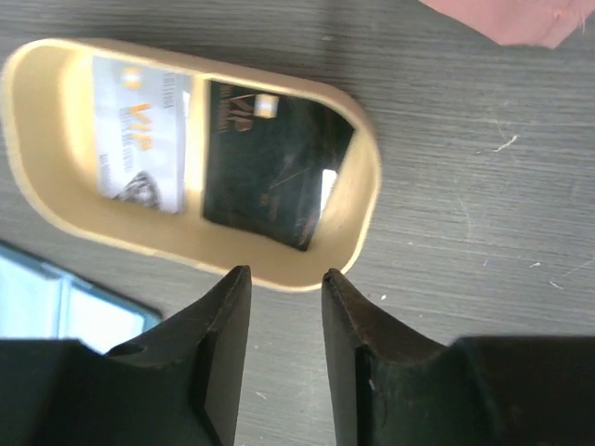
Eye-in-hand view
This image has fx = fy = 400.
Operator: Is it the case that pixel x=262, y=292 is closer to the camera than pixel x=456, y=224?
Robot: No.
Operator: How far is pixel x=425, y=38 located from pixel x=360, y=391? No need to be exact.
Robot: Roughly 17 cm.
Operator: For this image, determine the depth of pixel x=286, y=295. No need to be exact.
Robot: Roughly 27 cm.
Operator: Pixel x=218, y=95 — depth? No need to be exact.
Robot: Roughly 21 cm.
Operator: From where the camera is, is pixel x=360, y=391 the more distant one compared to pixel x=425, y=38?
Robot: No.
